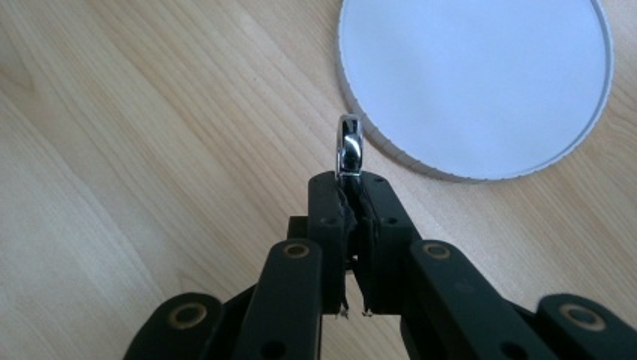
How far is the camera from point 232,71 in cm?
20.0

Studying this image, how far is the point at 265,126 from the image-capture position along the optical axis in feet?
0.643

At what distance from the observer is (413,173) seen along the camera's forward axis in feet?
0.645

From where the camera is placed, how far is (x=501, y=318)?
0.052m

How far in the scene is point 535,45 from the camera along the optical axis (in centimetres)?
19.9

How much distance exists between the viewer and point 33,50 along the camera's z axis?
19.7 centimetres

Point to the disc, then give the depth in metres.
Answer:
(483, 83), 0.194 metres

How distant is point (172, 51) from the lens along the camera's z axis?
20.0 centimetres

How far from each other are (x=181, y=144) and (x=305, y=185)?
7.7 cm

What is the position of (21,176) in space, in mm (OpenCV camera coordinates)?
(-170, -2, 186)

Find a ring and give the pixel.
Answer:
(349, 147)

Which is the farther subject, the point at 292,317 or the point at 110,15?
the point at 110,15

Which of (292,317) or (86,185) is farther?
(86,185)

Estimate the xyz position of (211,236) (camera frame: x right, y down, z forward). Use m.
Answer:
(-0.061, 0.032, 0.186)

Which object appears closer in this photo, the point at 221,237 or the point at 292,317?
the point at 292,317

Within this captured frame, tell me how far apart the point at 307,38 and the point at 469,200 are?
5.57 inches

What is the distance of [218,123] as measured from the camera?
7.69 inches

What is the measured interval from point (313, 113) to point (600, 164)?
182 millimetres

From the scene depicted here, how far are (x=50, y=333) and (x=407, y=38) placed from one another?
261mm
